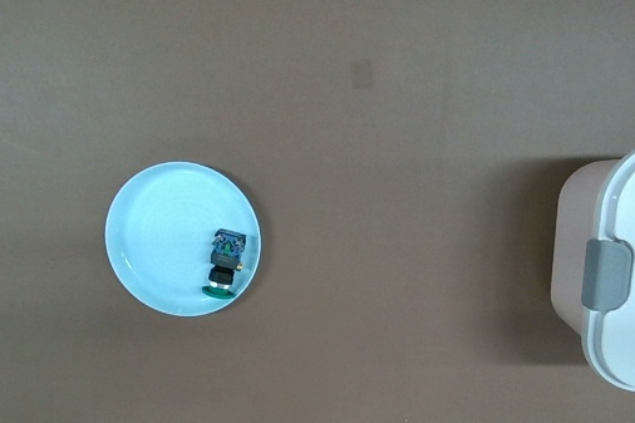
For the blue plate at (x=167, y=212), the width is 18.4 cm.
